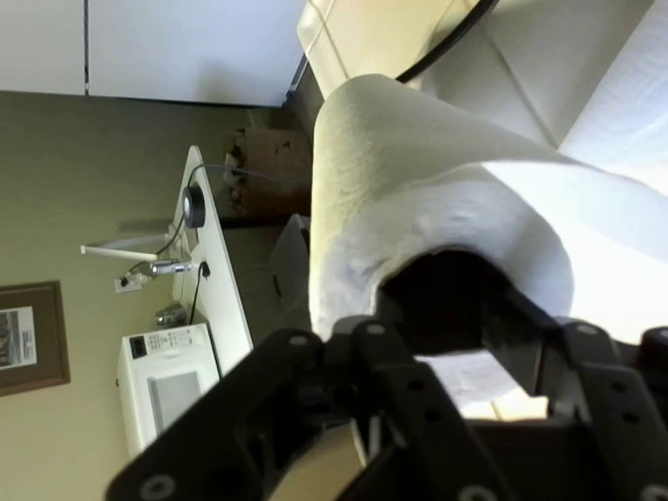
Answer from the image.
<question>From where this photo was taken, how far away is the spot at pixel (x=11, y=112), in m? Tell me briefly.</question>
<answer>That's 2.55m.</answer>
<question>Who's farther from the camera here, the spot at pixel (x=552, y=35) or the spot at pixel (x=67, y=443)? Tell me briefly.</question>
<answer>I think the spot at pixel (x=67, y=443).</answer>
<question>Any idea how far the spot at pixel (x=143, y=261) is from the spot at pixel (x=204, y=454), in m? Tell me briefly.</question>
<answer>Somewhere around 2.34m.</answer>
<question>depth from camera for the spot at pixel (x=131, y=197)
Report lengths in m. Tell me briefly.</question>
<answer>Somewhere near 2.57m.</answer>
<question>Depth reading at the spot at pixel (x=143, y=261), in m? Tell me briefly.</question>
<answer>Approximately 2.28m.</answer>
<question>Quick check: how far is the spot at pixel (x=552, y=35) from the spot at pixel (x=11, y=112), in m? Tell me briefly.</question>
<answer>About 2.86m, straight-line.</answer>
